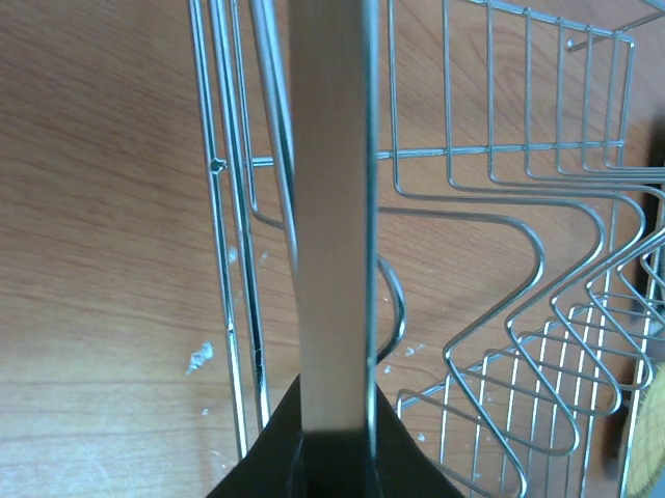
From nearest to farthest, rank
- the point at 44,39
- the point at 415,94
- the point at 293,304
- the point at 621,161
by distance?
the point at 44,39, the point at 293,304, the point at 415,94, the point at 621,161

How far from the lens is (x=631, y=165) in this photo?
0.35m

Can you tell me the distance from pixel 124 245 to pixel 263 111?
0.219 feet

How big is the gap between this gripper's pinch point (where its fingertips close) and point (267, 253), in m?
0.08

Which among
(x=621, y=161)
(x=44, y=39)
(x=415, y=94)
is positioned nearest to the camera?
(x=44, y=39)

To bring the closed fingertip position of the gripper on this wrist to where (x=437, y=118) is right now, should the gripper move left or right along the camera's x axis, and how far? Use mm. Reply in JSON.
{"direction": "right", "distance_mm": 53}

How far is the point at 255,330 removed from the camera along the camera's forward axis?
160 millimetres

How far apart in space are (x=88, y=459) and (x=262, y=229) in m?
0.10

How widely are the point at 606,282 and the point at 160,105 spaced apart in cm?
38.3

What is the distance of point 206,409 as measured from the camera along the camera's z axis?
0.15 meters

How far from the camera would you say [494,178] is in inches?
9.23

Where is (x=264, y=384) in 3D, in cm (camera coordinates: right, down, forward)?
(-2.6, 5.5, 16.5)

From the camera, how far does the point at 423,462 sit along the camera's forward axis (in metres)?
0.06

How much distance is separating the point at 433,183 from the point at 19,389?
0.19 metres

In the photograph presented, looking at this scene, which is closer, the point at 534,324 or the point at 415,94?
the point at 415,94

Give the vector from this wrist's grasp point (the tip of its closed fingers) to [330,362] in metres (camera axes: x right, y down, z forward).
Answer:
(-0.001, -0.019, -0.037)

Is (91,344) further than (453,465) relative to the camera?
No

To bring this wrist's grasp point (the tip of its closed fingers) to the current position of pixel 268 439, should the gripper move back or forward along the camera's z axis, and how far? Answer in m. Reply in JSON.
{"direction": "back", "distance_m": 0.033}

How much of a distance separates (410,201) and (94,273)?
139 mm

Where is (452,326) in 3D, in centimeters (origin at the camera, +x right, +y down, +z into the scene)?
(7.2, 4.4, 23.6)

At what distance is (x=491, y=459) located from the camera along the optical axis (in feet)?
0.95

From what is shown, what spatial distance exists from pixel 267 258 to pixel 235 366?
4.4cm

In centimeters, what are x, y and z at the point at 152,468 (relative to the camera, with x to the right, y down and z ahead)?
(-6.4, 7.9, 14.5)

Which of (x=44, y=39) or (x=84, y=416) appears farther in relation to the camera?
(x=84, y=416)

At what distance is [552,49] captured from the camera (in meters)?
0.25

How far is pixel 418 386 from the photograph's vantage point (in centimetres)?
22.7

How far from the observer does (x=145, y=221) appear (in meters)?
0.13
